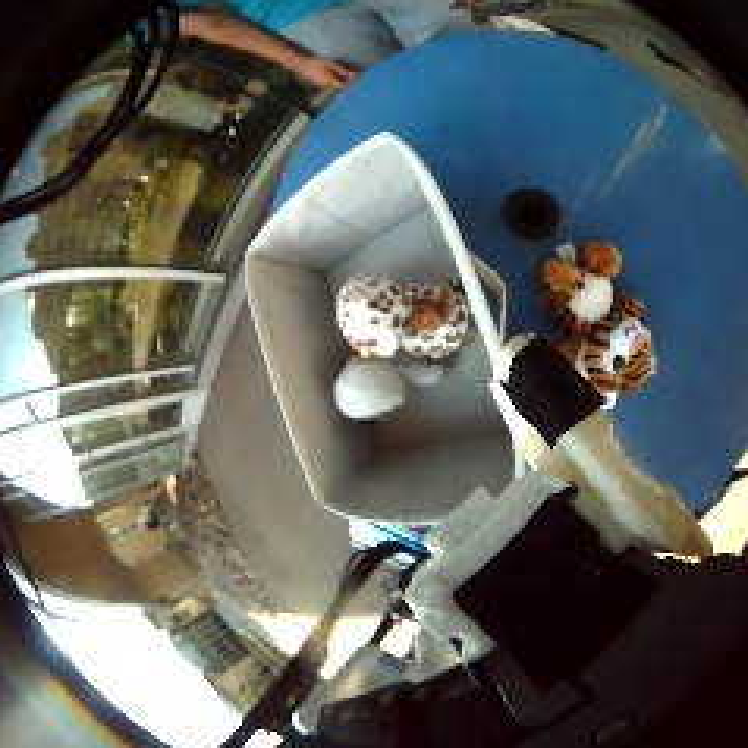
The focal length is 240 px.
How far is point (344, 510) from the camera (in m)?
0.242
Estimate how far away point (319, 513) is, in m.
1.702
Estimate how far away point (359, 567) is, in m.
0.297
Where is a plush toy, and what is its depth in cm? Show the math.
Pixel: (400, 328)
Edge pixels: (399, 408), (403, 285)
Size in the image = sqrt((403 - 399)**2 + (408 - 285)**2) = 123 px
True size ~ 13.2 cm
Depth = focal length * true size / size in the image = 240 * 13.2 / 123 = 25.8 cm
